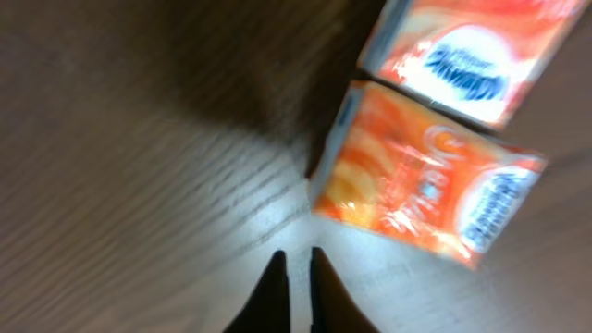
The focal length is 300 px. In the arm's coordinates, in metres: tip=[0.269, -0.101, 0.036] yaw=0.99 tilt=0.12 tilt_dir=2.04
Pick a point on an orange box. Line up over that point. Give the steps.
Orange box: pixel (418, 181)
Going straight down, the gripper lands at: (287, 206)
Error right in the image ~ 0.047 m
Error up in the image ~ 0.023 m
Image right, in the arm's axes = (cos(yaw), sin(yaw)) = (cos(0.99), sin(0.99)) = (0.549, 0.836)
Image up, in the arm's axes = (-sin(yaw), cos(yaw)) = (-0.836, 0.549)
Move = error right * image right + error up * image up = 0.047 * (0.549, 0.836) + 0.023 * (-0.836, 0.549) = (0.007, 0.052) m
New position = tip + move = (0.269, -0.101) + (0.007, 0.052) = (0.276, -0.049) m
Distance to move = sqrt(0.007**2 + 0.052**2) = 0.052 m
Lined up before moving (within 0.02 m)? 0.052 >= 0.02, so no
